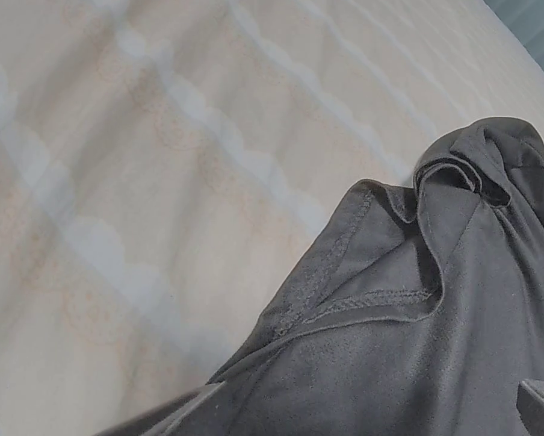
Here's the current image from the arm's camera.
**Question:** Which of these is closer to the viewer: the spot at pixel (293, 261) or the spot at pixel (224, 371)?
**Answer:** the spot at pixel (224, 371)

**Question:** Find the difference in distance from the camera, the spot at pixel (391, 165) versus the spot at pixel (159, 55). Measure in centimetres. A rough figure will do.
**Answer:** 3 centimeters

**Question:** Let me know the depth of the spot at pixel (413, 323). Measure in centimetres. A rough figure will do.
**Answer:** 13 centimeters

